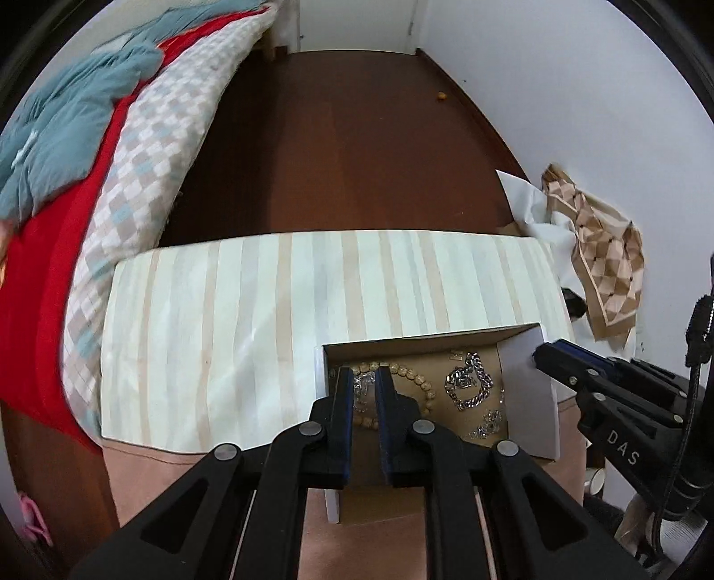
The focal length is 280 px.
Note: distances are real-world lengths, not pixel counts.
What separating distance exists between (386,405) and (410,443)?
0.82 inches

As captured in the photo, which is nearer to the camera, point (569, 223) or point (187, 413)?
point (187, 413)

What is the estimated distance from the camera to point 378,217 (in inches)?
32.07

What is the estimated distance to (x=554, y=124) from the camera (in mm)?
629

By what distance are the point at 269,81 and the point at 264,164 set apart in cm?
79.8

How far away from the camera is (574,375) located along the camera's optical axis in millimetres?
114

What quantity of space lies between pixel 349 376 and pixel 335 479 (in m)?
0.05

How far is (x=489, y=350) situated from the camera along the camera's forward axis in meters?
0.24

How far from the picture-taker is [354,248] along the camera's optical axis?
0.878 feet

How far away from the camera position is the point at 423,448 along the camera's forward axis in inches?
2.79

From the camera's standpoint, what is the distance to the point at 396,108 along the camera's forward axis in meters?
1.05

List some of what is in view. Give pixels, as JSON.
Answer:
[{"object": "red blanket", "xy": [49, 250]}, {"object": "grey-blue quilt", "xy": [67, 121]}]

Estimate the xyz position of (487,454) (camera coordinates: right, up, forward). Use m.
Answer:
(0.039, -0.046, 0.067)

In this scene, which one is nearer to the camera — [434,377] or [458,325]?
[434,377]

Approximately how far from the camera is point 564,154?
638 mm

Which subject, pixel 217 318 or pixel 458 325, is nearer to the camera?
pixel 217 318

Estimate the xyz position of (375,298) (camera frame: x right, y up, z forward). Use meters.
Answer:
(0.015, 0.004, 0.253)

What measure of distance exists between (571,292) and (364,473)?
26.93 inches
